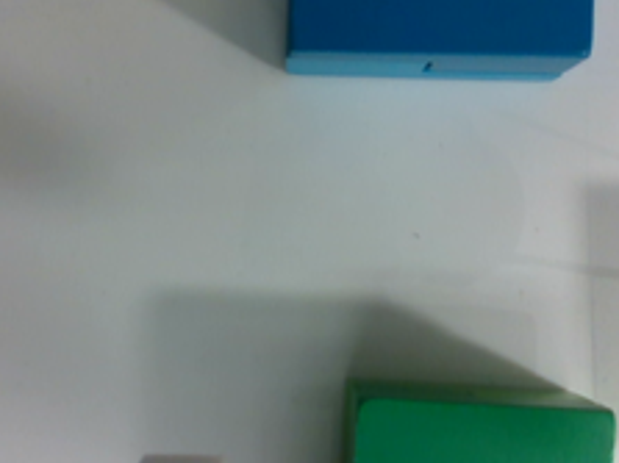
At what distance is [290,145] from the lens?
0.749ft

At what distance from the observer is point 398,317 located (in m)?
0.229

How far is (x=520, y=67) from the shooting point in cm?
21.4

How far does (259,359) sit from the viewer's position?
227 mm

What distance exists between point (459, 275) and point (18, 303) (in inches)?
4.65

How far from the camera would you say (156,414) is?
22.5 cm

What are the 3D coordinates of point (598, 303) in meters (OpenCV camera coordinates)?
(0.077, 0.019, 0.232)

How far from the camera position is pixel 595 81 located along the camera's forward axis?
0.764ft

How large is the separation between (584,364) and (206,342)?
0.101 metres

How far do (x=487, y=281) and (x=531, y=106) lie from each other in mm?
48

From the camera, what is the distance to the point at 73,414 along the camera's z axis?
22.4 centimetres

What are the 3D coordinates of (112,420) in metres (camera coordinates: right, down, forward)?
(-0.053, 0.050, 0.224)

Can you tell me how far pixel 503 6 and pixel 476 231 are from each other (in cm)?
5.9

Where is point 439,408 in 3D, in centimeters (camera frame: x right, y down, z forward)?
(3.0, 4.1, 19.8)

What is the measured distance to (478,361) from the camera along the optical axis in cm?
23.0

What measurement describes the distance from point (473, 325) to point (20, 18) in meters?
0.146

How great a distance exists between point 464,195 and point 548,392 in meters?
0.056

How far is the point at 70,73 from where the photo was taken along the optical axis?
22.6cm
